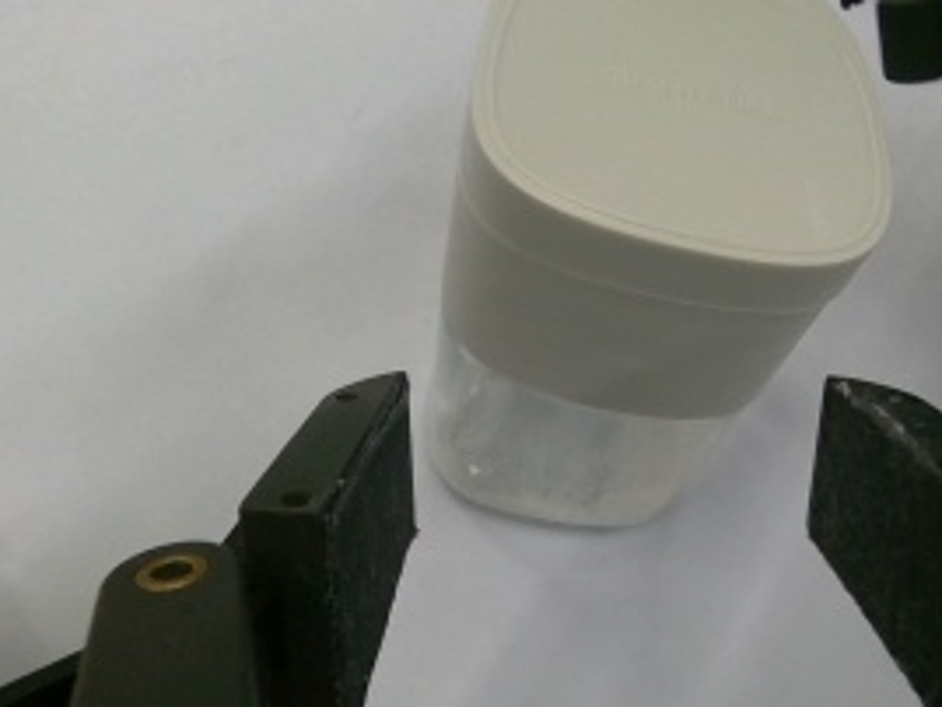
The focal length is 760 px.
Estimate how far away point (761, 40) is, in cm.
15.9
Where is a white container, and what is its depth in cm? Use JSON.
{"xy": [670, 218], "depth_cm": 13.3}
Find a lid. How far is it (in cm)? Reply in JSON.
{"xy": [681, 166], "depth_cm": 13.8}
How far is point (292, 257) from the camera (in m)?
0.241
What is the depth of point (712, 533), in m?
0.219
